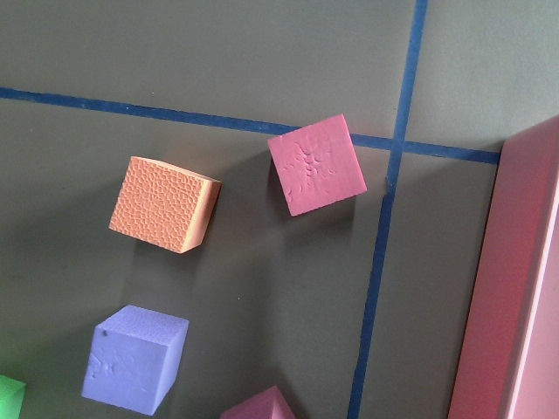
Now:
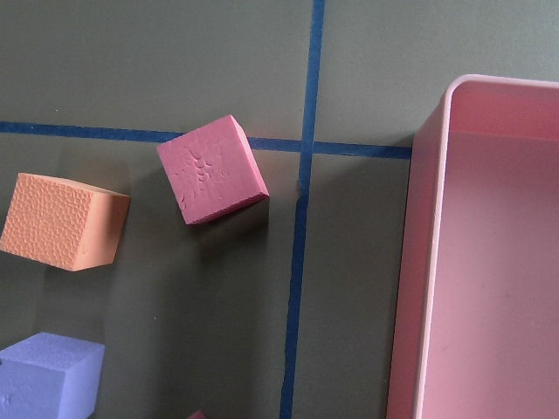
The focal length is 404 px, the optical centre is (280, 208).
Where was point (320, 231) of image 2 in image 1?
[403, 228]
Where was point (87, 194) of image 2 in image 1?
[198, 181]
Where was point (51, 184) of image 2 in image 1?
[162, 169]
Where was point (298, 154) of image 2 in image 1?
[388, 151]
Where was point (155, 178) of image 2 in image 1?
[247, 166]
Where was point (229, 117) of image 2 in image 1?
[340, 117]
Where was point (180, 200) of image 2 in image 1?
[287, 193]
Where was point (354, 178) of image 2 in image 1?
[441, 179]
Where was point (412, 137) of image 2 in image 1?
[502, 143]
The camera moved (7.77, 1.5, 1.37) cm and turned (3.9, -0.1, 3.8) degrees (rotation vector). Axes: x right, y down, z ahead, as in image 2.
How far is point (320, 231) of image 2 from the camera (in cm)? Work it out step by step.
Same point in image 1: (403, 228)
Lens distortion: small
Without the rotation = (403, 228) rotated by (-3.9, 0.1, -3.8) degrees = (406, 247)
Parallax in x = 406 - 320 = 86 px
Pixels from centre = 406 - 280 = 126 px
Depth = (focal length * move right - pixels from centre * move ahead) / parallax = (404 * 7.77 - 126 * 1.37) / 86 = (3139.08 - 172.62) / 86 = 2966.46 / 86 = 34.5 cm
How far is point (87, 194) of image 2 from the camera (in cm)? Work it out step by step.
Same point in image 1: (198, 181)
Lens distortion: small
Without the rotation = (198, 181) rotated by (-3.9, 0.1, -3.8) degrees = (198, 214)
Parallax in x = 198 - 87 = 111 px
Pixels from centre = 198 - 280 = -82 px
Depth = (focal length * move right - pixels from centre * move ahead) / parallax = (404 * 7.77 - (-82) * 1.37) / 111 = (3139.08 - (-112.34)) / 111 = 3251.42 / 111 = 29.3 cm
